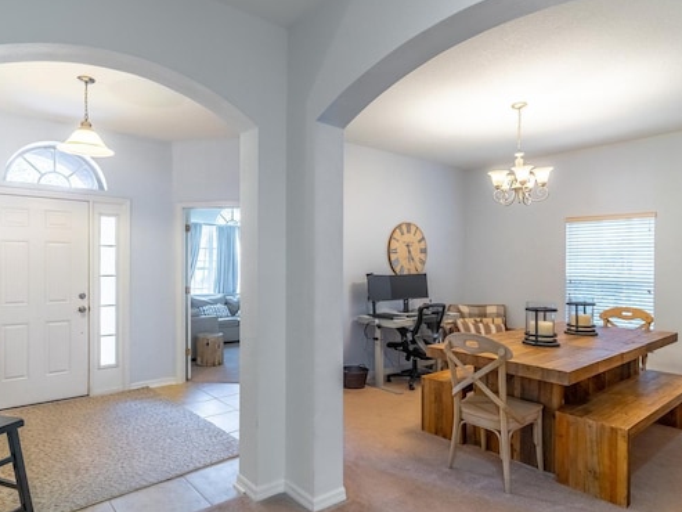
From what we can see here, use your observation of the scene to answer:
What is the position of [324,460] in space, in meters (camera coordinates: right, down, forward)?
(-0.10, 1.15, 2.37)

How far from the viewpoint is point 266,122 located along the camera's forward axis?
248 centimetres

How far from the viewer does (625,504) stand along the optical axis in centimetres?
250

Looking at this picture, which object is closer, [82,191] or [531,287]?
[82,191]

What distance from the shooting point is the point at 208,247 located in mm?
9029

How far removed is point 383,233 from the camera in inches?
211

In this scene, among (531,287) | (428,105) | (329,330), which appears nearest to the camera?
(329,330)

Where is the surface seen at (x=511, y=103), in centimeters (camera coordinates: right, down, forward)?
(144, -130, 367)

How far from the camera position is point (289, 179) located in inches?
99.2

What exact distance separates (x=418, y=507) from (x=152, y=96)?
11.6 feet

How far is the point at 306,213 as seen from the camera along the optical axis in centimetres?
239

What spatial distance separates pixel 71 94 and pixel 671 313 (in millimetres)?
6215

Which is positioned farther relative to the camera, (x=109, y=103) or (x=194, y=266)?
(x=194, y=266)

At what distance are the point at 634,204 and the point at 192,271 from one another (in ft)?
24.6

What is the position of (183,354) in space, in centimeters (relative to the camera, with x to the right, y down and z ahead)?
(-186, 117, 484)

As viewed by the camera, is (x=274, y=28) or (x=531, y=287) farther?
(x=531, y=287)

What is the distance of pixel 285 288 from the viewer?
8.35 feet

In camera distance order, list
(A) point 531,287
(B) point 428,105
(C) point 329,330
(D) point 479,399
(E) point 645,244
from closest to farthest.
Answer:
(C) point 329,330, (D) point 479,399, (B) point 428,105, (E) point 645,244, (A) point 531,287

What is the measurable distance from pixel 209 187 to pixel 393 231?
92.4 inches

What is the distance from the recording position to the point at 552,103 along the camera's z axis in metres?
3.71

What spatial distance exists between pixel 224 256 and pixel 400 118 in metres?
6.17

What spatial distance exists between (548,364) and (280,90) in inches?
91.4

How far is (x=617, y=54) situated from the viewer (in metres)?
2.86
